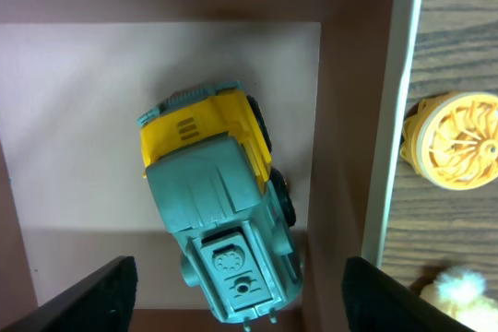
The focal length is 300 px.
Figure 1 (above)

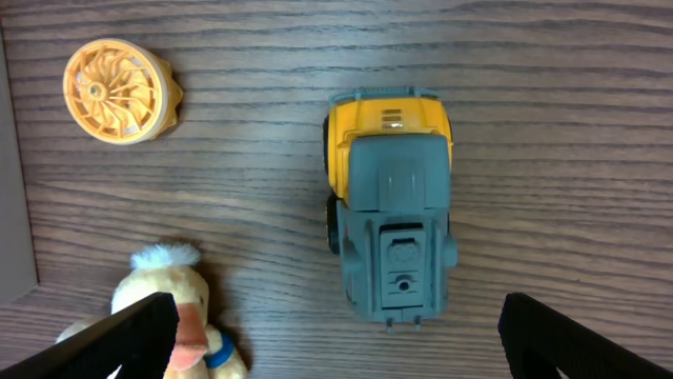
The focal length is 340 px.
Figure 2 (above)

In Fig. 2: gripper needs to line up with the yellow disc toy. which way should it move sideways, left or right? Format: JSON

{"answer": "left"}

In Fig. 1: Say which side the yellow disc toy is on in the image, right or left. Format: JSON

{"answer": "right"}

